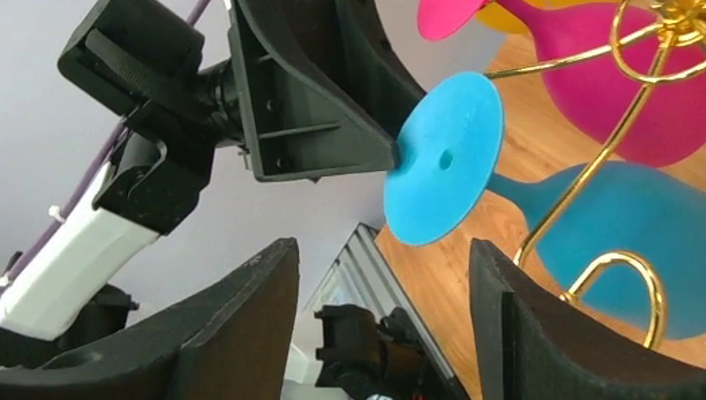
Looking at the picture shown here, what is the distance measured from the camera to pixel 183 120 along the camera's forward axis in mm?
381

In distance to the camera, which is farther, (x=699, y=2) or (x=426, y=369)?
(x=426, y=369)

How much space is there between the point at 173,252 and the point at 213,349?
0.841 m

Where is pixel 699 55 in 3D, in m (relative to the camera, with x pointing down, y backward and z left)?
(-0.051, -0.191, -0.123)

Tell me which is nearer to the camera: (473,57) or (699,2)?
(699,2)

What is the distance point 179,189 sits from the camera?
1.346 ft

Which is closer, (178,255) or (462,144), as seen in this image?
(462,144)

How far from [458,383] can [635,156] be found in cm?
39.9

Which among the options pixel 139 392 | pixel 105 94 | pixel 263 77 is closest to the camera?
pixel 139 392

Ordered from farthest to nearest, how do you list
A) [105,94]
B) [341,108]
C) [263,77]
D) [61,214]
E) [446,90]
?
[61,214]
[105,94]
[263,77]
[341,108]
[446,90]

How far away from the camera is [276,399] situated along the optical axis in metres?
0.123

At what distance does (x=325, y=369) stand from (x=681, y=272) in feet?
1.391

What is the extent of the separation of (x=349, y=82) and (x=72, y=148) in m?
0.570

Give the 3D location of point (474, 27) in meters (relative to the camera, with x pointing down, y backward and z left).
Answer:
(-0.259, -0.843, -0.184)

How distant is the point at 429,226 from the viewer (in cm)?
22.2

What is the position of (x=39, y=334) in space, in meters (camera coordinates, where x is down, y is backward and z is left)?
(0.114, -0.524, 0.265)

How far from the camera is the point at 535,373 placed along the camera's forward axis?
0.234 ft

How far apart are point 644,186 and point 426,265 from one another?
0.530m

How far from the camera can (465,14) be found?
0.856ft

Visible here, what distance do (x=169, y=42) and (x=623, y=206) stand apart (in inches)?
10.60

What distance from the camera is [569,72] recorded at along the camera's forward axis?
0.304 m

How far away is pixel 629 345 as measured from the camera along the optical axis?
0.077 m

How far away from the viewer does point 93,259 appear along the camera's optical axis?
1.541 ft
